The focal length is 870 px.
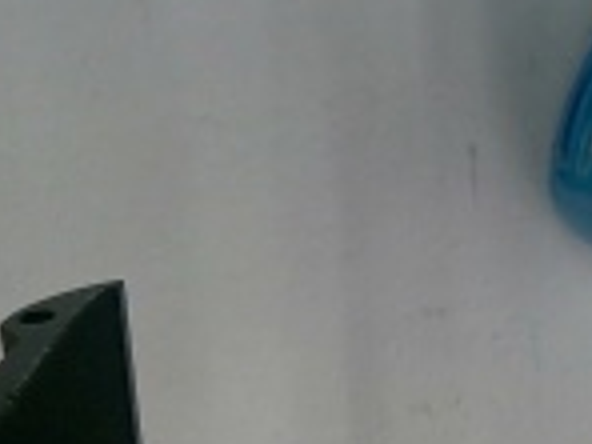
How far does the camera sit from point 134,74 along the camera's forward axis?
0.749ft

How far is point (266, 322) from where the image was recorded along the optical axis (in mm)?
234

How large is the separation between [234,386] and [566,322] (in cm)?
9.4

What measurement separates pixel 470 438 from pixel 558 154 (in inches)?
3.25

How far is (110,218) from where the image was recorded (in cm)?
23.1

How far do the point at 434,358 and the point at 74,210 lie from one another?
0.10 metres

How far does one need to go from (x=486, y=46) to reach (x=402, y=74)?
0.02 m

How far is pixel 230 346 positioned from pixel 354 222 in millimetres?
47

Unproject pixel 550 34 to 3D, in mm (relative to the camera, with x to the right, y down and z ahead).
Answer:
(69, -50, 231)

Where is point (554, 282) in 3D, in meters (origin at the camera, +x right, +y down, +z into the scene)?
(0.072, 0.017, 0.236)

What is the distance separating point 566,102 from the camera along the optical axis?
0.755ft

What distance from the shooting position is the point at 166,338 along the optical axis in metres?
0.23

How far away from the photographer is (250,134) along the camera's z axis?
230 mm

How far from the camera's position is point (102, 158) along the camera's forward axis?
230 millimetres

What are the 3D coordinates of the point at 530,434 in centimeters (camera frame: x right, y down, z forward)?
(6.7, 6.0, 23.9)

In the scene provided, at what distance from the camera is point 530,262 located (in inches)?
9.28

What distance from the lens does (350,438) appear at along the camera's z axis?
23.8 centimetres
